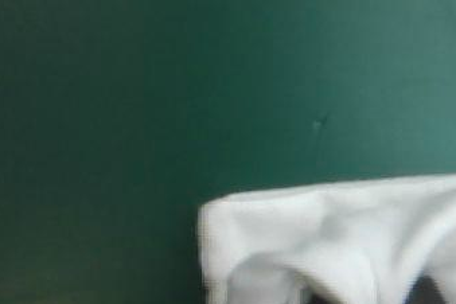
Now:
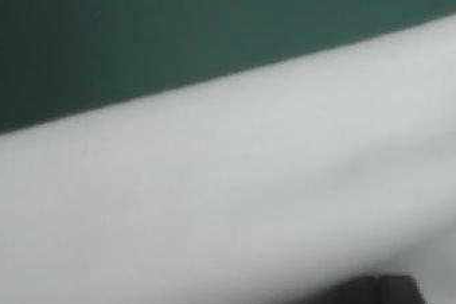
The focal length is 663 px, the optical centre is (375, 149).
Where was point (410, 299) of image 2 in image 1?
on the gripper
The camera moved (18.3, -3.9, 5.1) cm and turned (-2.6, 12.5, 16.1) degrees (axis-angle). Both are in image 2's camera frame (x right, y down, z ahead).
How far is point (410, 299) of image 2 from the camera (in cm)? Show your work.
In image 1: it moves with the camera, so can't triangulate
Depth ≈ 10.5 cm
